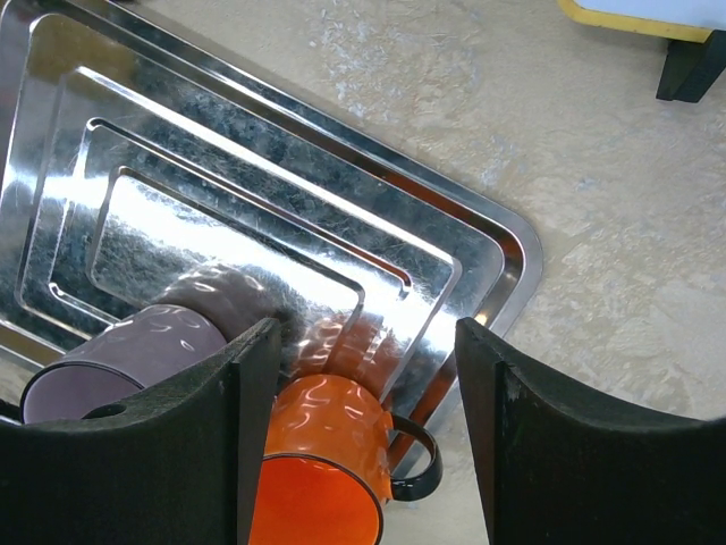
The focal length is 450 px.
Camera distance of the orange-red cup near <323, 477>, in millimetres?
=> 313 millimetres
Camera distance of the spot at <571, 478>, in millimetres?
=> 64 millimetres
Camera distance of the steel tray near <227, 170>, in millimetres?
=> 270 millimetres
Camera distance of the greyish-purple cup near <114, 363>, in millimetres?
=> 222 millimetres
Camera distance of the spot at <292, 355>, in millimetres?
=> 308 millimetres
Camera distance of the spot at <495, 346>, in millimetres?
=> 112 millimetres
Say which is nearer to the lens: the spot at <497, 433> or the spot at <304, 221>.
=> the spot at <497, 433>
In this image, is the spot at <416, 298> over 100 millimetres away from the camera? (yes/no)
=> yes
